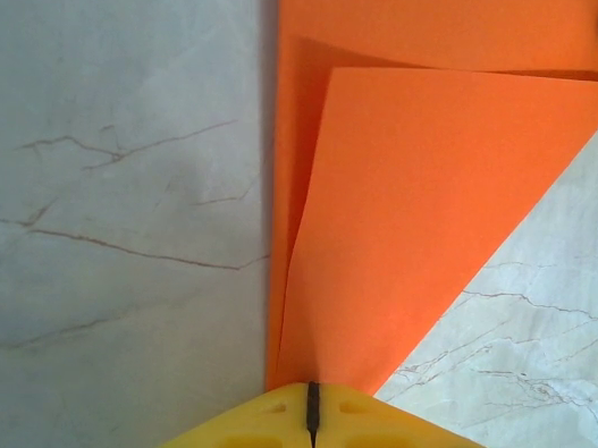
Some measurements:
The spot at pixel (427, 307) or the spot at pixel (23, 417): which one is farther away from the camera? Answer in JSON.

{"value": "spot at pixel (427, 307)"}

distance camera the spot at pixel (506, 392)
(in centimeters) A rough figure will do. Answer in JSON.

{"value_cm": 13}

How far from the camera would you say the spot at pixel (378, 324) is? (in centimeters) A rough figure will do. Answer in JSON.

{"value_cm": 9}

I'd like to know which is nearer the camera: the spot at pixel (194, 307) or the spot at pixel (592, 134). Answer in JSON.

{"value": "spot at pixel (194, 307)"}

Quick one: depth of the spot at pixel (193, 279)? (in centimeters) A rough figure will do. Answer in JSON.

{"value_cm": 7}

